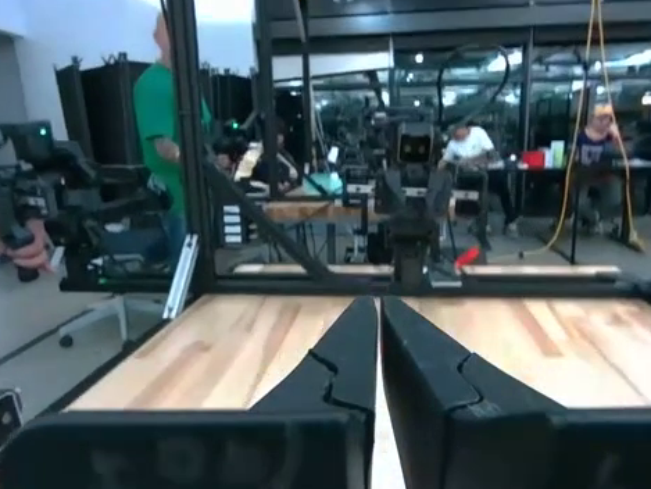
Q: At what distance from the camera does pixel (628, 343) appear?
A: 56.6 centimetres
Q: Compute the norm of the vector from pixel (628, 343) to pixel (628, 113).
A: 459.4 centimetres
Q: What's the camera depth reading for pixel (628, 113)?
A: 416.9 centimetres
Q: the camera and pixel (322, 296) more than 130 centimetres apart? Yes or no?
A: no
